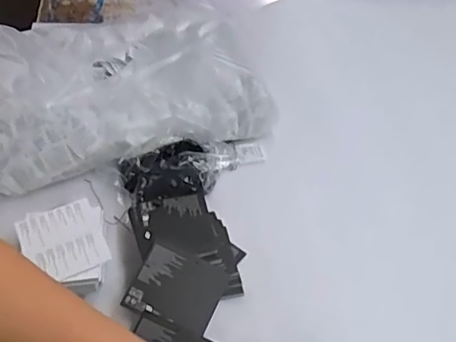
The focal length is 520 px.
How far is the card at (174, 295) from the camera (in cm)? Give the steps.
Endpoints: (138, 273), (217, 306)
Physical size ≈ 9.8 cm
Size in pixels = √((217 - 138)² + (306 - 273)²) = 86 px
Depth = focal length · physical size / size in pixels = 520 · 9.8 / 86 = 59.3 cm
